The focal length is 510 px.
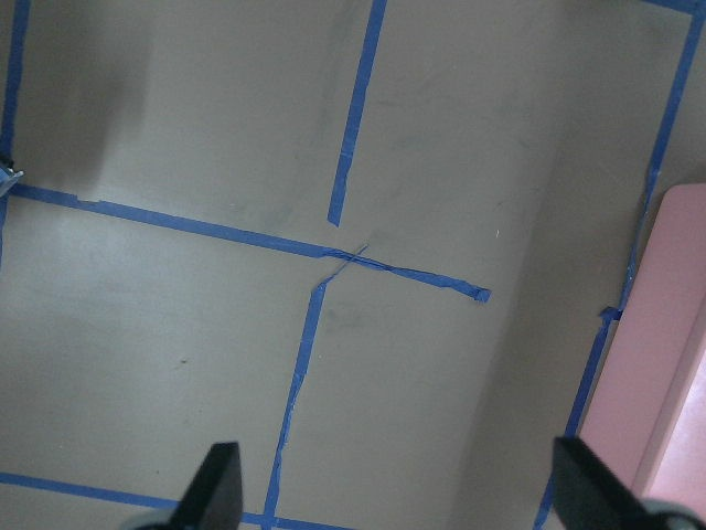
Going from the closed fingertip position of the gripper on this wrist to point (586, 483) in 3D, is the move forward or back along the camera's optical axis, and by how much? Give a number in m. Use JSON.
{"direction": "back", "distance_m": 0.037}

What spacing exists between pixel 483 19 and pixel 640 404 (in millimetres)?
301

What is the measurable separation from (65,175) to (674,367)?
0.449 metres

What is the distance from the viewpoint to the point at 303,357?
1.353 ft

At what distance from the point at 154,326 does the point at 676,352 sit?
378 millimetres

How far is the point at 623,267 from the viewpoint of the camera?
41.4cm

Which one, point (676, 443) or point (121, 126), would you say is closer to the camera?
point (121, 126)

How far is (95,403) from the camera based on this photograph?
0.409m

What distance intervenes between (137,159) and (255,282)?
0.409 feet

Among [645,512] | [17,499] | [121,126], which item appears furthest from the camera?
[17,499]

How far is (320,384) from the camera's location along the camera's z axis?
418 millimetres

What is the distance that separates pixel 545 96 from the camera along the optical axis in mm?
386

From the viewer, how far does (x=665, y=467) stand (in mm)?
448

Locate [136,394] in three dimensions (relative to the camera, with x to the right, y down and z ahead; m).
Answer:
(-0.175, 0.102, 0.410)

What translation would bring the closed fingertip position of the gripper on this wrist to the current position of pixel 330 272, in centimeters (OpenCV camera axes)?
(-3.1, -5.4, 24.1)

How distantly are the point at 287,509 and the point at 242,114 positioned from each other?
0.326 meters

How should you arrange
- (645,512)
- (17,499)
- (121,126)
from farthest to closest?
(17,499) → (121,126) → (645,512)

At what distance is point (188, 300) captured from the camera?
1.307 feet

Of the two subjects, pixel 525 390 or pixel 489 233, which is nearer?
pixel 489 233

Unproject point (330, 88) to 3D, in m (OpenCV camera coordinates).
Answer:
(-0.018, -0.131, 0.376)

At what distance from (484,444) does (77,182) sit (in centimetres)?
38.5

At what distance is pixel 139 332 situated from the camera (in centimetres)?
40.1

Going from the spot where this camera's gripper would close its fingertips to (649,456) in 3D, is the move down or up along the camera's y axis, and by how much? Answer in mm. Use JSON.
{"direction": "down", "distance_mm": 69}

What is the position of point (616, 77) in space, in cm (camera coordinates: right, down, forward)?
(19.8, -14.3, 38.6)

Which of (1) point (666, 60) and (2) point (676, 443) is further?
(2) point (676, 443)

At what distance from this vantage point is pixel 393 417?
427 millimetres

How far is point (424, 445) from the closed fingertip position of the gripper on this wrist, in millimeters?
292
